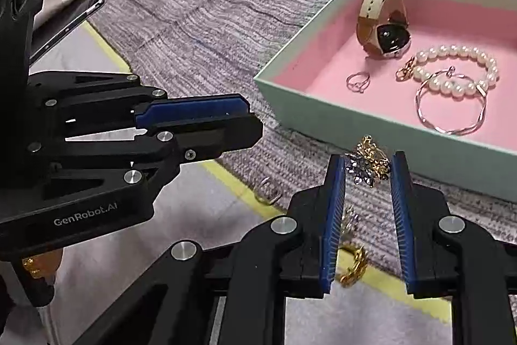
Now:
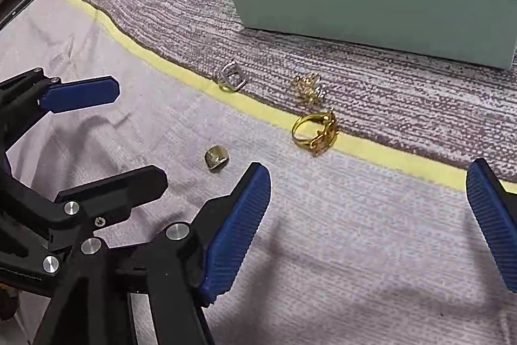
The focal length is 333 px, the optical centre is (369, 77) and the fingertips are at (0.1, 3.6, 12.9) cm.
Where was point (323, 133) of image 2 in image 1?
[353, 270]
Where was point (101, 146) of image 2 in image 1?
[139, 236]
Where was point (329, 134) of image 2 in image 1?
[359, 270]
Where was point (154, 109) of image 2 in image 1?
[192, 207]
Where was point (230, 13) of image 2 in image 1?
[264, 104]
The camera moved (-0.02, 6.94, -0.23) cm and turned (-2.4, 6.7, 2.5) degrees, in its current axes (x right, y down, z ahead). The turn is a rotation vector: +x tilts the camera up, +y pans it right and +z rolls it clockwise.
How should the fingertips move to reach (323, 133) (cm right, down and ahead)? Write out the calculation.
Same point in image 1: (353, 270)
Lens distortion: too large to triangulate
Depth by eye ~ 16.4 cm
Right of the camera = (x - centre x) * depth / focal length = (323 - 369) * 16.4 / 333 = -2.3 cm
Down from the camera = (y - centre y) * depth / focal length = (133 - 77) * 16.4 / 333 = 2.8 cm
From the fingertips = (right, down, depth) - fingertips = (-2.3, 2.8, 16.4) - (0.1, 3.6, 12.9) = (-2.4, -0.8, 3.5) cm
Would the fingertips close on that exact spot? no
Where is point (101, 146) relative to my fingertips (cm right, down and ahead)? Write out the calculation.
Same point in image 1: (139, 236)
Lens distortion: too large to triangulate
Depth by eye ~ 16.0 cm
Right of the camera ~ -17.4 cm
Down from the camera ~ 4.5 cm
From the fingertips = (right, down, depth) - fingertips = (-17.4, 4.5, 16.0) - (0.1, 3.6, 12.9) = (-17.5, 0.9, 3.1) cm
Would the fingertips close on that exact spot? no
